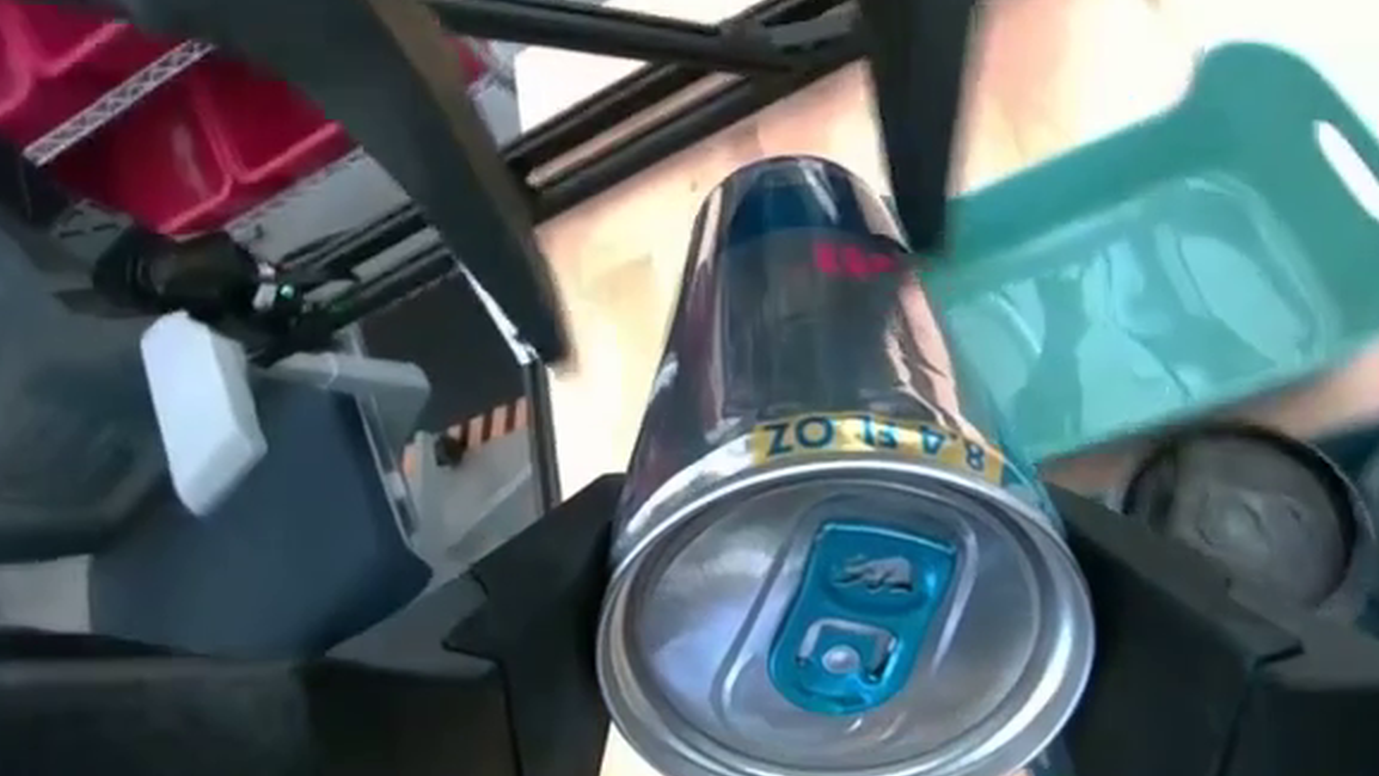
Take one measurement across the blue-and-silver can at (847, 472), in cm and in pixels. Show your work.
True size ≈ 4.4 cm
Edge pixels: (629, 472), (1036, 472)
Size in pixels = 1036 − 629 = 407 px
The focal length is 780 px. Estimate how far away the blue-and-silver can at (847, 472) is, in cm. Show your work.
Distance = focal length × true size / size in pixels = 780 × 4.4 / 407 = 8.4 cm
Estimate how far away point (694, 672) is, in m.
0.086
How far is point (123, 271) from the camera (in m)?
0.527
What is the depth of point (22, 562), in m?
1.118
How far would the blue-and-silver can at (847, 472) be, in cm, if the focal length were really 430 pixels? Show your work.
Distance = focal length × true size / size in pixels = 430 × 4.4 / 407 = 4.6 cm
